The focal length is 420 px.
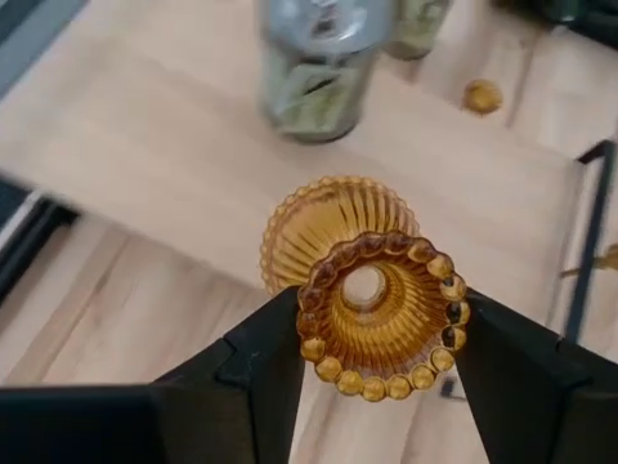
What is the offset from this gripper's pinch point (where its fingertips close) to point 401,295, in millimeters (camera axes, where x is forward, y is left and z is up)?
(-1, -5, 4)

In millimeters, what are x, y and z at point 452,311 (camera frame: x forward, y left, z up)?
(91, -32, -18)

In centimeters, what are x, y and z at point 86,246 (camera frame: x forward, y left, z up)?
(41.5, 21.2, -1.4)

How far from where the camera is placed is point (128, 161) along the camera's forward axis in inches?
11.31

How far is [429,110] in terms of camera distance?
32.0 centimetres

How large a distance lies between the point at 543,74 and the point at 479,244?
377 mm

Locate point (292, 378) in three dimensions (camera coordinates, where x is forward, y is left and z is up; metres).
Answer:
(0.087, 0.003, -0.031)

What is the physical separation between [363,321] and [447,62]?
503mm

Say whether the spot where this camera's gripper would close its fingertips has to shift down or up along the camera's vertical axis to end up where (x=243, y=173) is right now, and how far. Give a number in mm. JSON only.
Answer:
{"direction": "up", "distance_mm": 60}

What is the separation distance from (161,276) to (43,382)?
129mm

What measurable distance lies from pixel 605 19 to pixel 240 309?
2.001ft

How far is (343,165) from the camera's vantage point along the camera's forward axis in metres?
0.30

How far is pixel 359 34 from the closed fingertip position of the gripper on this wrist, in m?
0.17

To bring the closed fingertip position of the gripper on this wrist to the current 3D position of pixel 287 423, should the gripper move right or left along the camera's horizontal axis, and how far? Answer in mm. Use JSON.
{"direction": "left", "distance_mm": 23}

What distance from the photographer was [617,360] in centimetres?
41.9

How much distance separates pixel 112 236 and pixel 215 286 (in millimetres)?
112

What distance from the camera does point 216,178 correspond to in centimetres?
28.9

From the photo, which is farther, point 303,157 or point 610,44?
point 610,44

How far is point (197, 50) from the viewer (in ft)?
1.05

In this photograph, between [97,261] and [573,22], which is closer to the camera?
[97,261]

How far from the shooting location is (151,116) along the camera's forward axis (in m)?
0.30

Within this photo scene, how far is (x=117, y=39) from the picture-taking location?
316 mm

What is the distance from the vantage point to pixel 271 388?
0.07 m

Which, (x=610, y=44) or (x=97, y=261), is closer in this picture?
(x=97, y=261)

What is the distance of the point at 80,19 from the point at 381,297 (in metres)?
0.33

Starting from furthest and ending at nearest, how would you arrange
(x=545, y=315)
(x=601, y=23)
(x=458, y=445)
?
1. (x=601, y=23)
2. (x=458, y=445)
3. (x=545, y=315)

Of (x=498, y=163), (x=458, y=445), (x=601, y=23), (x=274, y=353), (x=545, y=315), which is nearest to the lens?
(x=274, y=353)
